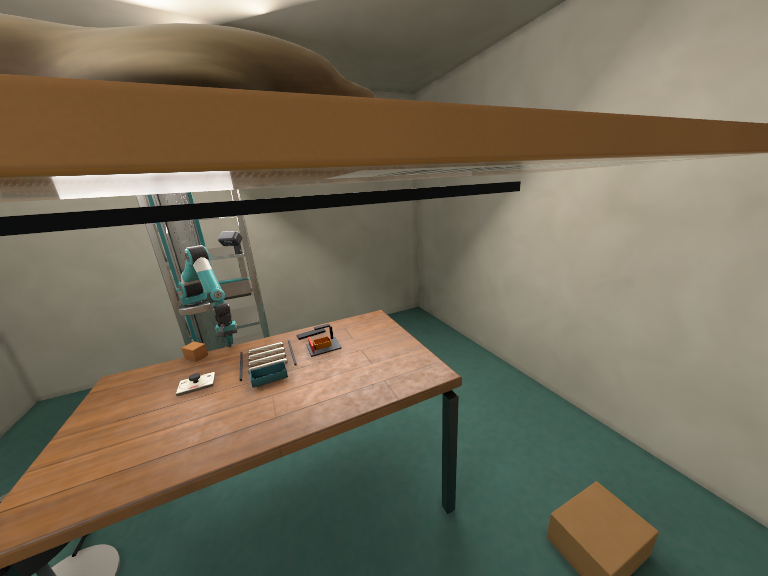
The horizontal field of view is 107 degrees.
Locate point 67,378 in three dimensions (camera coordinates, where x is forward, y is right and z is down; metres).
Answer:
(2.470, -2.732, 0.781)

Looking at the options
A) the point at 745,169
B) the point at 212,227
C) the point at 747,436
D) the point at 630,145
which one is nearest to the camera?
the point at 630,145

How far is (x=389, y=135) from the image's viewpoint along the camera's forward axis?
0.925 feet

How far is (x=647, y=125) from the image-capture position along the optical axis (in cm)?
44.4

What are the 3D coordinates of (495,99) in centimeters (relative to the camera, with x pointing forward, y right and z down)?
(213.2, 83.0, -140.4)

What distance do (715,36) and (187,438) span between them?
252.6 centimetres

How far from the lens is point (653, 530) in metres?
1.154

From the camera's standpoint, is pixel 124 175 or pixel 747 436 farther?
pixel 747 436

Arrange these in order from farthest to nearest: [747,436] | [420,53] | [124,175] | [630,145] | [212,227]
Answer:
[212,227] > [420,53] > [747,436] > [630,145] > [124,175]

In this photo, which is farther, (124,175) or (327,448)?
(327,448)

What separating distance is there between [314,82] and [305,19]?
179.7 centimetres

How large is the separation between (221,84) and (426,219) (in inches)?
122.76

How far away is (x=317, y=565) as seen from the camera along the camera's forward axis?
124.4 centimetres

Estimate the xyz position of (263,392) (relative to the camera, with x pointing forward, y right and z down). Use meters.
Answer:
(1.202, -0.506, 0.439)

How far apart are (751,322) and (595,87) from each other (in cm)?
133.6

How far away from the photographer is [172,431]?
3.375ft

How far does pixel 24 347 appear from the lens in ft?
7.541

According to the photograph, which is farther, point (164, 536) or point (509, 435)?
point (509, 435)

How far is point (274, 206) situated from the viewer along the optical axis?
2.728 ft

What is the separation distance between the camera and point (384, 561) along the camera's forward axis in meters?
1.243

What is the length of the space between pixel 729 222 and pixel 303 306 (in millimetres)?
3100

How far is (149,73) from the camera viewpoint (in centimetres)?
25.5

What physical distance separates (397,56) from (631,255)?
6.815 ft
